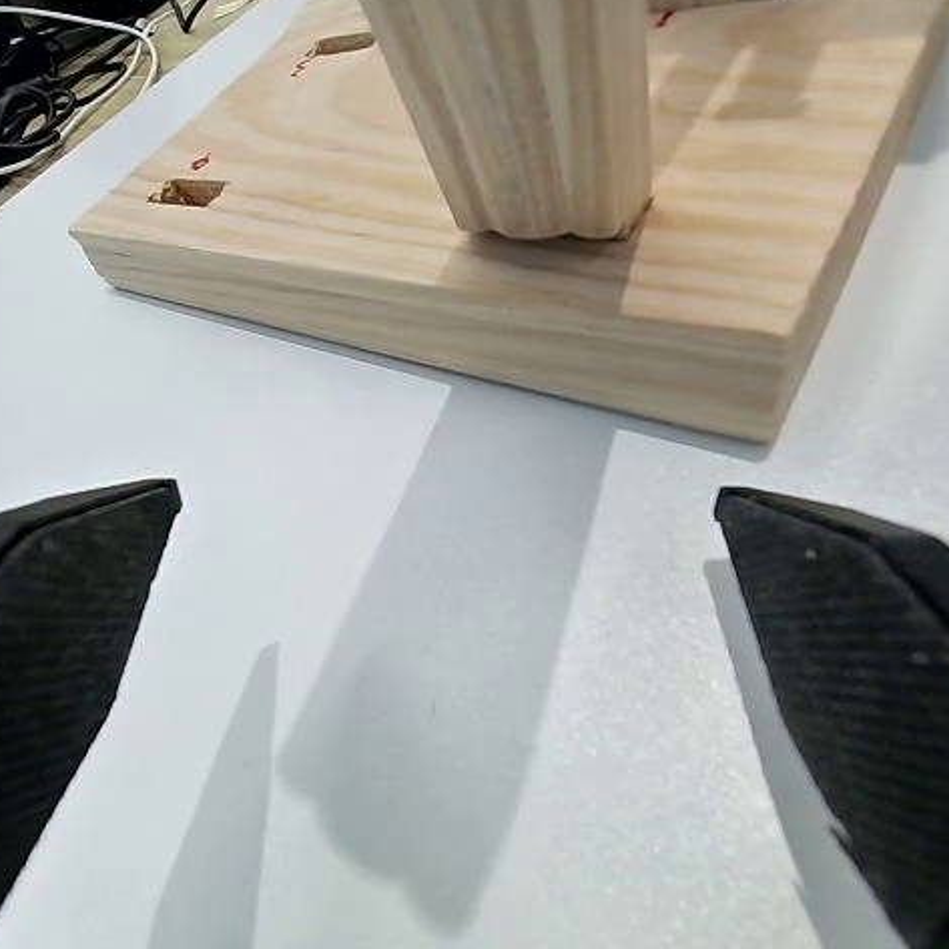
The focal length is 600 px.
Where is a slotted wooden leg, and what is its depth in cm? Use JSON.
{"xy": [520, 81], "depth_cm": 10.1}
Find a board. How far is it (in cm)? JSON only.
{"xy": [689, 322], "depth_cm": 10.5}
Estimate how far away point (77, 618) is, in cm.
7.2
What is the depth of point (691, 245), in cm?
11.6
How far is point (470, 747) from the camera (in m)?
0.102
